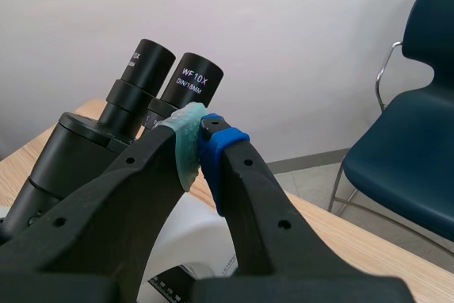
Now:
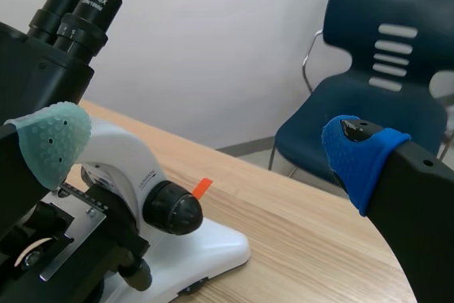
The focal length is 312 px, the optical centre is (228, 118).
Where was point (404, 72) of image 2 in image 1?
out of view
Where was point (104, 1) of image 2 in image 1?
[203, 81]
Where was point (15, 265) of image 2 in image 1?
out of view
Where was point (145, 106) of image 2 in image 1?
hidden
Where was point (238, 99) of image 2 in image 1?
[297, 112]
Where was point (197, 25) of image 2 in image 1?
[259, 36]
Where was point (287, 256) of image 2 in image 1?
out of view
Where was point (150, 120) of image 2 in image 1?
hidden
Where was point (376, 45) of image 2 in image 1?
out of view
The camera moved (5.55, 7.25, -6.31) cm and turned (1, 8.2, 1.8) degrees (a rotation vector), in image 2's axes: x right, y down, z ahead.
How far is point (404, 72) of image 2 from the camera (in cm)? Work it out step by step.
In image 1: out of view, so can't triangulate
Depth ≈ 105.5 cm
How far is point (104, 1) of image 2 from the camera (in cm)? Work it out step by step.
In image 1: (203, 81)
Lens distortion: small
Without the rotation = (203, 81) rotated by (-1, -8.2, -1.8) degrees = (156, 87)
Parallax in y = 87 − 1 = 86 px
Pixels from centre = 87 − 118 = -31 px
Depth = (focal length × move down − pixels from centre × move ahead) / parallax = (312 × 7.25 − (-31) × (-6.31)) / 86 = (2262 − 195.61) / 86 = 2066.39 / 86 = 24.0 cm
